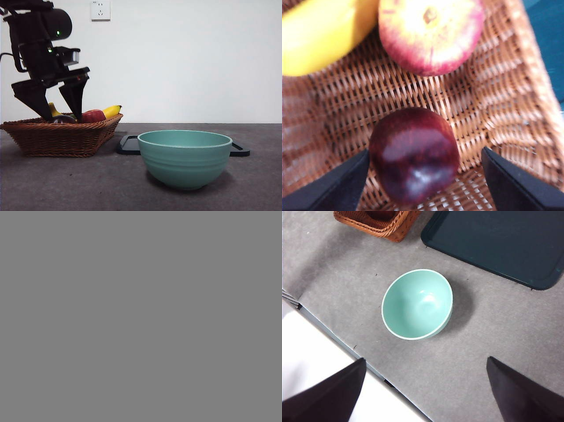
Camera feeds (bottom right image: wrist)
(1) How far is the teal bowl at (417,303) from the end effector fingertips? Report lengths in cm. A rough figure will do. Say it as you would aloud.
Solution: Twenty-five centimetres.
